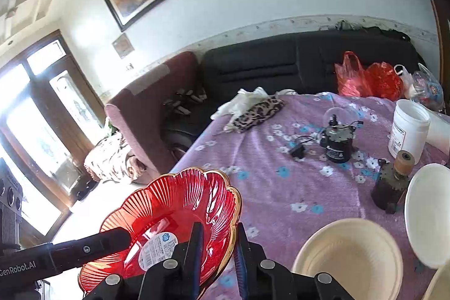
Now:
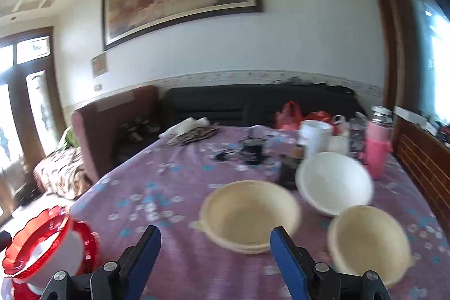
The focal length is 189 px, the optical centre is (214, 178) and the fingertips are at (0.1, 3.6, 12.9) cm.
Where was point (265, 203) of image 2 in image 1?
[366, 249]
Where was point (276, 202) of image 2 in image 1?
[378, 251]
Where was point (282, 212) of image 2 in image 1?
[384, 268]
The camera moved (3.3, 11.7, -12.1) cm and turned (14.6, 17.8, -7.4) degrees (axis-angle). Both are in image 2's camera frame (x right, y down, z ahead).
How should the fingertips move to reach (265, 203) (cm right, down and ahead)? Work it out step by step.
Match in image 1: (366, 249)
Lens distortion: too large to triangulate
Estimated depth ≈ 32.0 cm
Right of the camera ≈ 8.8 cm
Down from the camera ≈ 4.4 cm
From the fingertips = (right, down, depth) - fingertips = (8.8, 4.4, 32.0) - (0.1, 3.6, 12.9) = (8.7, 0.8, 19.1) cm
Would closing now pinch that exact spot? no
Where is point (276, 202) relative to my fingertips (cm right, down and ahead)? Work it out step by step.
Match in image 1: (378, 251)
Lens distortion: too large to triangulate
Estimated depth ≈ 30.6 cm
Right of the camera ≈ 10.4 cm
Down from the camera ≈ 4.2 cm
From the fingertips = (right, down, depth) - fingertips = (10.4, 4.2, 30.6) - (0.1, 3.6, 12.9) = (10.3, 0.6, 17.7) cm
Would closing now pinch that exact spot? no
